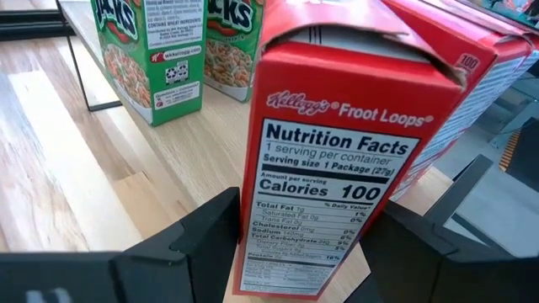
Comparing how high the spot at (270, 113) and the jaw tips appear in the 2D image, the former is higher.
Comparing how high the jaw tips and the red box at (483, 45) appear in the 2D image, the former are lower.
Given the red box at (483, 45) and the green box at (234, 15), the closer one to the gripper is the red box.
